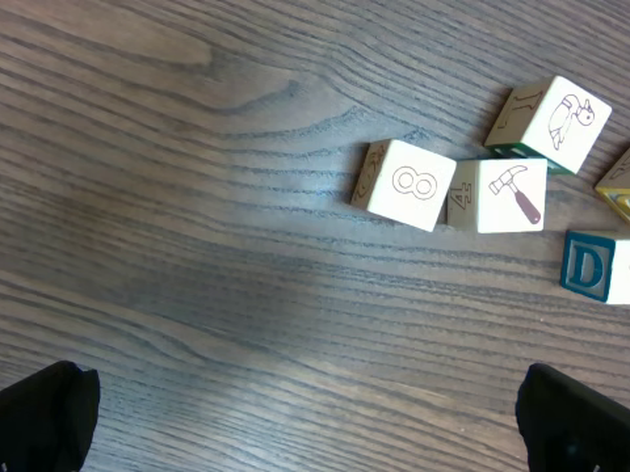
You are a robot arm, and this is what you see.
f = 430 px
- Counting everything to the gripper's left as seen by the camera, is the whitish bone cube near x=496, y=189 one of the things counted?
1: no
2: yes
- 1: no
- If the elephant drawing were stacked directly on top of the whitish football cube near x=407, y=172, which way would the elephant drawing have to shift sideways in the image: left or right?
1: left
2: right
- 1: left
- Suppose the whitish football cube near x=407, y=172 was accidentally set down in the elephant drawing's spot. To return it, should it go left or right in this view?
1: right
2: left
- 2: left
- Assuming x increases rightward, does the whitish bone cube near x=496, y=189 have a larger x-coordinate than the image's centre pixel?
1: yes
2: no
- 1: yes
